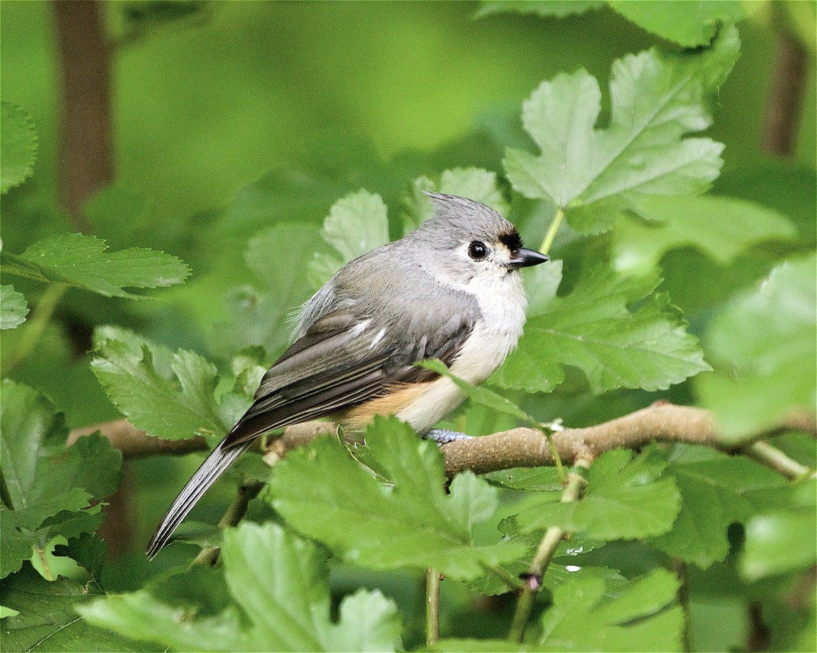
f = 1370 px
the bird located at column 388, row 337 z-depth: 37.8 centimetres
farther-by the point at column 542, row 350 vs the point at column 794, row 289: 10.9 centimetres
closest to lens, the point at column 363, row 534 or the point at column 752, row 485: the point at column 363, row 534
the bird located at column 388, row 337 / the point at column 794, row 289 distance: 17.2 centimetres
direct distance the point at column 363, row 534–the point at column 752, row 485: 10.1 centimetres
